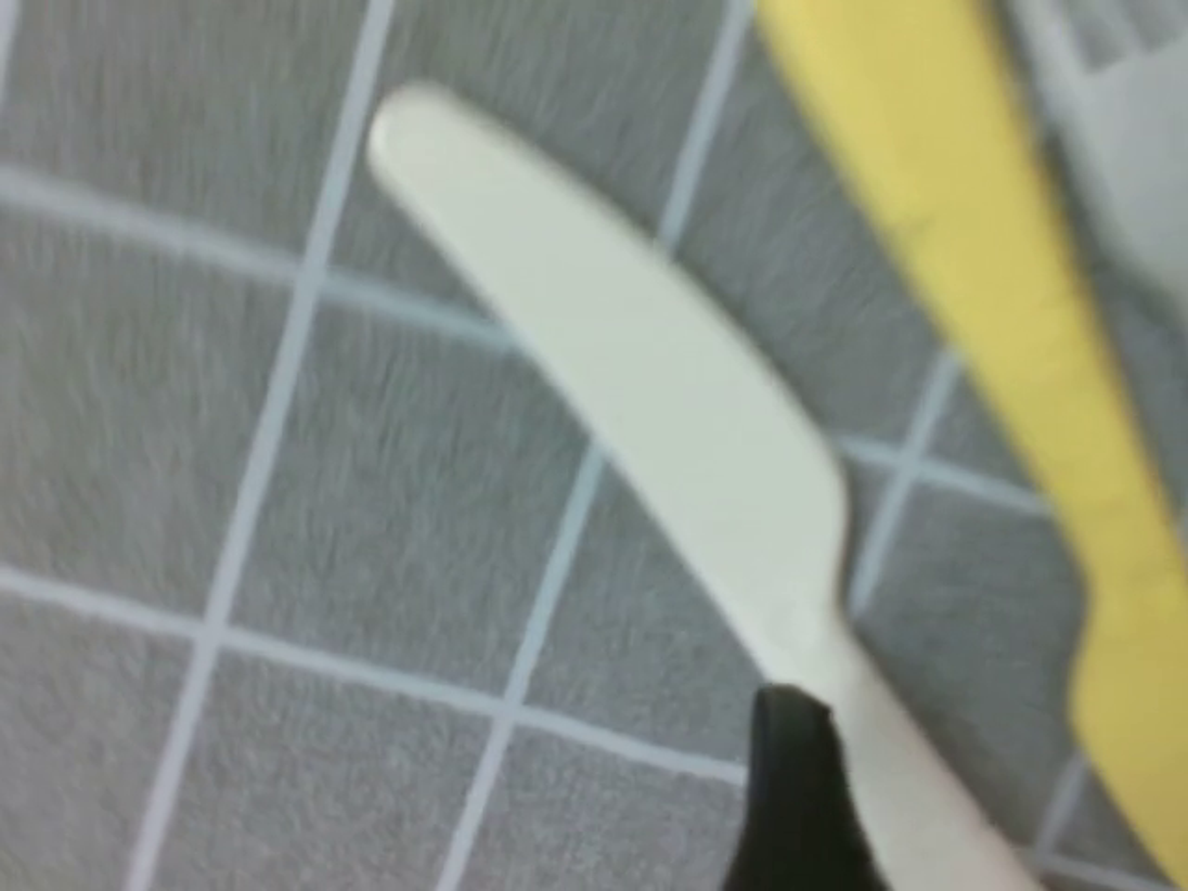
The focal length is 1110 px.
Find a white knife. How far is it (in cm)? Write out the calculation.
Pixel: (632, 390)
Endpoints: (662, 529), (813, 420)
Span in pixels = √((813 − 662)² + (529 − 420)²) = 186 px
Real span ≈ 2.3 cm
Depth = focal length × real span ÷ span in pixels = 1110 × 2.3 ÷ 186 = 13.7 cm
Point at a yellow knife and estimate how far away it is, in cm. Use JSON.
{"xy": [984, 260], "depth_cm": 13.6}
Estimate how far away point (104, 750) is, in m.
0.148
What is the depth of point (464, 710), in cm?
14.9
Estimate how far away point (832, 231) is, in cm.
13.5
